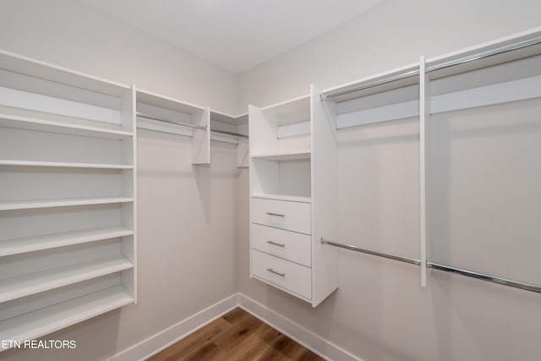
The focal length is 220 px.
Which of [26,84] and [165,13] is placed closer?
[26,84]

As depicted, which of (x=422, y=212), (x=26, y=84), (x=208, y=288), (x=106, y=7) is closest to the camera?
(x=422, y=212)

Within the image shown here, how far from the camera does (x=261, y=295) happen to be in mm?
2271

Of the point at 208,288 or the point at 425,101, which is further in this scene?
the point at 208,288

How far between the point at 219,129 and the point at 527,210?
2.30 m

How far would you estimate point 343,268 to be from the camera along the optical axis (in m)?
1.68

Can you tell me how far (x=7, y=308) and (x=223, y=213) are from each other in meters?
1.54

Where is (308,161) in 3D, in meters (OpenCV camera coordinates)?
(0.32, -0.16, 1.85)

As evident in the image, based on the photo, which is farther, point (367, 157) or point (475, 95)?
point (367, 157)

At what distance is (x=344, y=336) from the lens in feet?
5.53

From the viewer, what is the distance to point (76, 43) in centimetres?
148

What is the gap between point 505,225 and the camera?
1.11m

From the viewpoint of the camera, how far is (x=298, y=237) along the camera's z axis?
1533 millimetres

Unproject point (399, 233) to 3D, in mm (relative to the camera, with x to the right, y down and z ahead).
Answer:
(842, 348, 1434)

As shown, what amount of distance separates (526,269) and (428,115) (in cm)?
89

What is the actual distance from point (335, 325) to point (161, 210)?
1.71 metres

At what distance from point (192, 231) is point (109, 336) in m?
0.92

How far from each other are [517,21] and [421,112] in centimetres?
65

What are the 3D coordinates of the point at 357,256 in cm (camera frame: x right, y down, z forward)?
(64, 56, 162)

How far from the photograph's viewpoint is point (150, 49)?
183cm

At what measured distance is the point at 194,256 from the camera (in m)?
2.13

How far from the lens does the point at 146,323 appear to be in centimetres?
179

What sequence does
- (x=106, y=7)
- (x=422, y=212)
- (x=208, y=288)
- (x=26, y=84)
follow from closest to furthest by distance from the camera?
(x=422, y=212) < (x=26, y=84) < (x=106, y=7) < (x=208, y=288)
